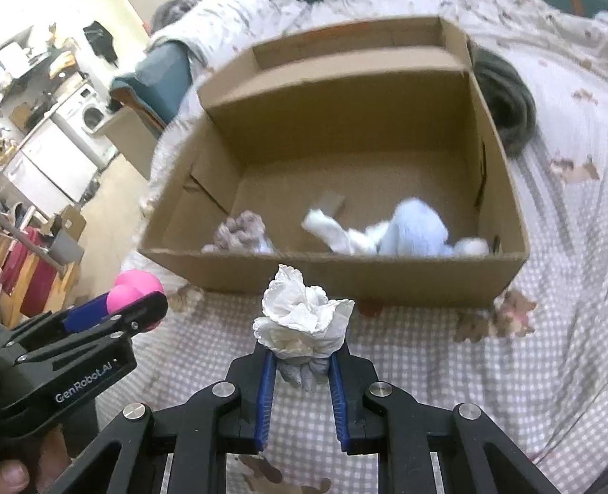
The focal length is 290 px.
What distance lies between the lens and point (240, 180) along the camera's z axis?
37.1 cm

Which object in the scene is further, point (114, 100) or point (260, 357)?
point (114, 100)

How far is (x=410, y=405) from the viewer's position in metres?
0.07

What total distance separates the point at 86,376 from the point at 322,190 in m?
0.28

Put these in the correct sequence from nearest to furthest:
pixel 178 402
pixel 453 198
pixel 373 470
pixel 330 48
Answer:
pixel 373 470 → pixel 178 402 → pixel 453 198 → pixel 330 48

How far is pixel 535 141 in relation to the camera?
250 millimetres

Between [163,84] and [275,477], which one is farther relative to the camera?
[163,84]

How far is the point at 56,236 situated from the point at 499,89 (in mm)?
2045

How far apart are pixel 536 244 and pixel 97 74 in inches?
140.39

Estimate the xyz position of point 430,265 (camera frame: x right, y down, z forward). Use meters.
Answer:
(0.070, 0.009, 0.151)

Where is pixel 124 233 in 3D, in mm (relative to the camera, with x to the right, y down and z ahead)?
(-1030, -90, 1460)

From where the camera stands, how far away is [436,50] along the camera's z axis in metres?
0.28

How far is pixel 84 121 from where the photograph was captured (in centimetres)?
205.2

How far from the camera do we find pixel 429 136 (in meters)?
0.28

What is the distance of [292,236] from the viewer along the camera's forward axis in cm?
30.1

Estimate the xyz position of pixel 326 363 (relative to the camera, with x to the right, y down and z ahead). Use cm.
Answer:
(0.8, 4.3, 10.3)

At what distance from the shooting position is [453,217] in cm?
24.9

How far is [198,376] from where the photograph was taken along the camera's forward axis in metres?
0.23

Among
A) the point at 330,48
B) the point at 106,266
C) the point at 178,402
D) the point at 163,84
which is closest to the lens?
the point at 178,402

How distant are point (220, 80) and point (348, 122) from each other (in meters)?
0.18

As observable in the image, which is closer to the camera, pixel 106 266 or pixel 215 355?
pixel 215 355

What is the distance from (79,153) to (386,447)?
3.08 m

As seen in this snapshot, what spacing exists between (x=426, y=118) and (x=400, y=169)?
2.52 inches
